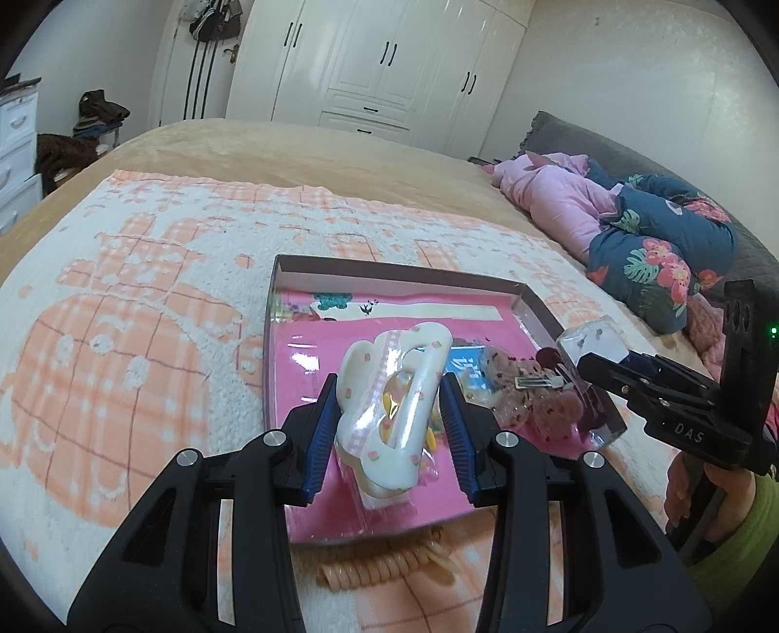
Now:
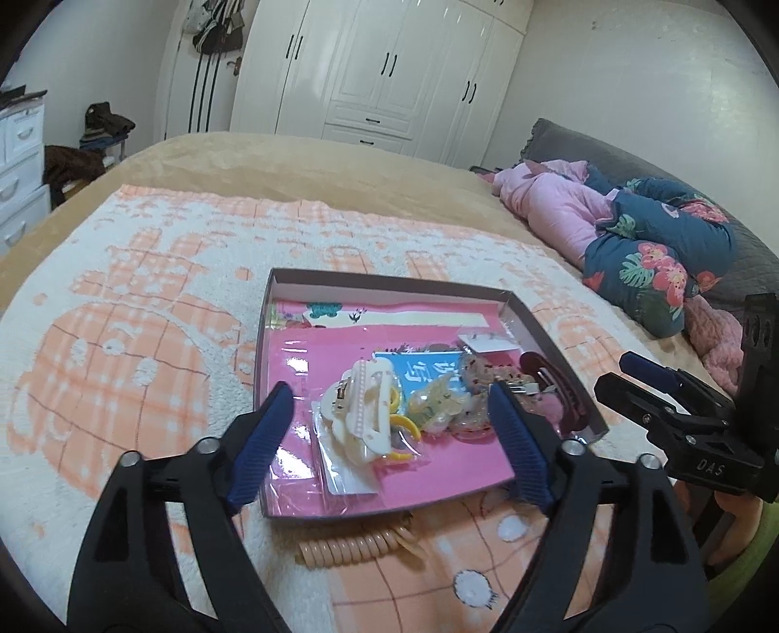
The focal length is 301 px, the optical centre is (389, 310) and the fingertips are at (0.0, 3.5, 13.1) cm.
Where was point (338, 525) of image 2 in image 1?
[362, 543]
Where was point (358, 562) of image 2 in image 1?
[386, 581]
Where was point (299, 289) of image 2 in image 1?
[305, 278]
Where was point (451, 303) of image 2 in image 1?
[463, 295]
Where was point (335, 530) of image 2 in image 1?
[357, 549]
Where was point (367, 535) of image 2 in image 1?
[395, 553]
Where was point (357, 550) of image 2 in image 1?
[385, 569]
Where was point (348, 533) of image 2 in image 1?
[373, 552]
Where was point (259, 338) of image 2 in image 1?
[265, 332]
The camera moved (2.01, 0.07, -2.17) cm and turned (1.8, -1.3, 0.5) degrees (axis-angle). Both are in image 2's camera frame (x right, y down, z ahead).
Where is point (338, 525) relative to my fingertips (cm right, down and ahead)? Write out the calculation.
In image 1: (362, 543)
Lens distortion: too large to triangulate
Estimated depth ~ 14.1 cm
Right of the camera ~ -2.9 cm
Down from the camera ~ 12.6 cm
From the fingertips = (right, down, depth) - fingertips = (-2.9, 12.6, 14.1) - (0.0, 3.5, 13.1) = (-2.9, 9.1, 1.0) cm
Between the fingers? no
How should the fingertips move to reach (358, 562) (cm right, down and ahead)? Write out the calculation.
In image 1: (386, 581)
Lens distortion: too large to triangulate
Estimated depth ~ 13.1 cm
Right of the camera ~ -1.8 cm
Down from the camera ~ 15.0 cm
From the fingertips = (right, down, depth) - fingertips = (-1.8, 15.0, 13.1) - (0.0, 3.5, 13.1) = (-1.8, 11.5, 0.0) cm
Between the fingers? no
